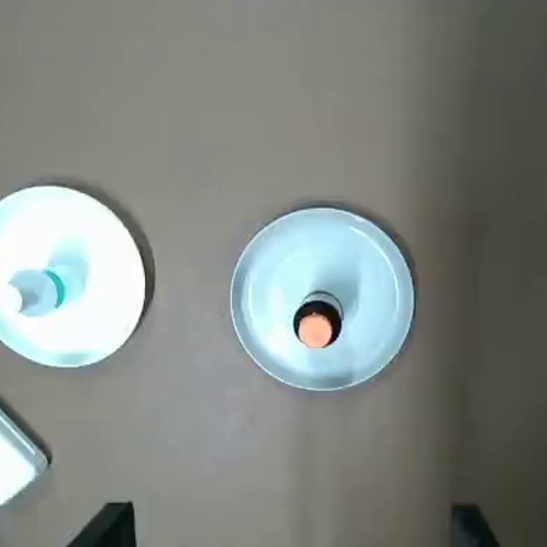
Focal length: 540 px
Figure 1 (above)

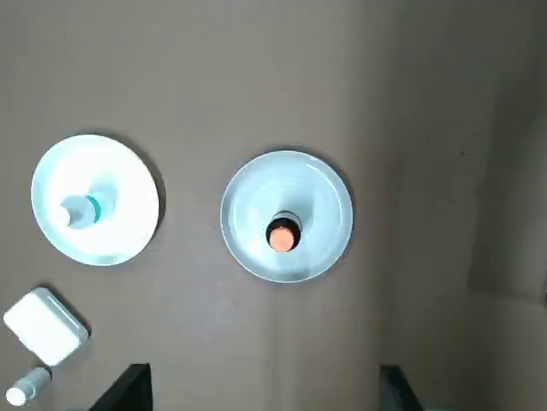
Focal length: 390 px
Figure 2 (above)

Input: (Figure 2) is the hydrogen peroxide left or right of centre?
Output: left
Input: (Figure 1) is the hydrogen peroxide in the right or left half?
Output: left
